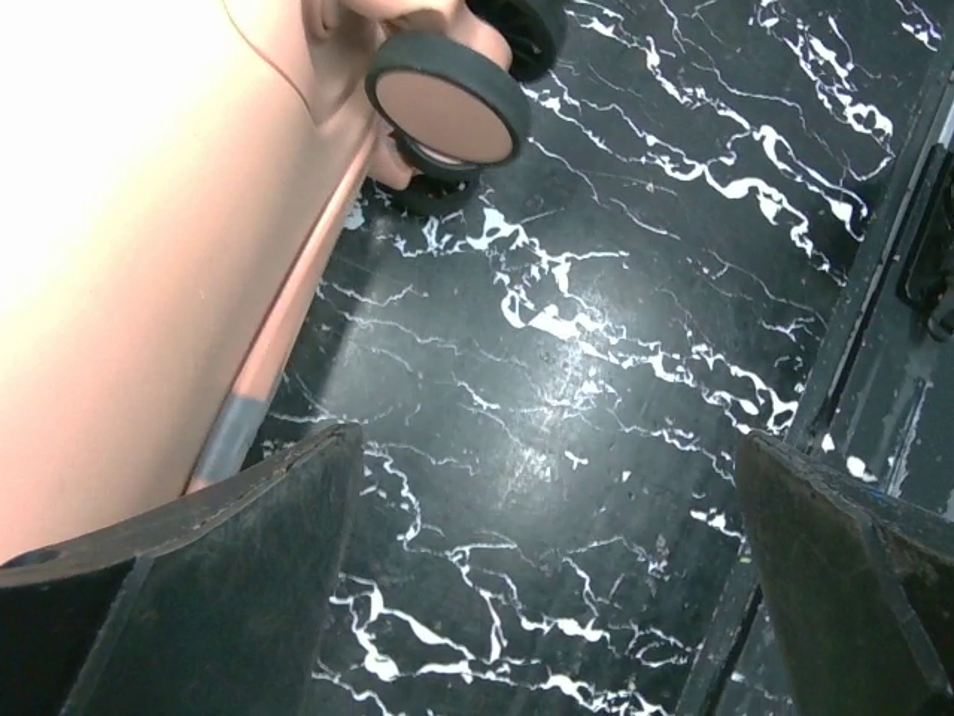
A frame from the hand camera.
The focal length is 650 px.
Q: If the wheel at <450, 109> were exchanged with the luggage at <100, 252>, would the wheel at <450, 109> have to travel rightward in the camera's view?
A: No
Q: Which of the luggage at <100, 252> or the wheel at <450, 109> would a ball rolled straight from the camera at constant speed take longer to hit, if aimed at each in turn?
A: The wheel
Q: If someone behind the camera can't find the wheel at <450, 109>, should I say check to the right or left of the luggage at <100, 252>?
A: Right
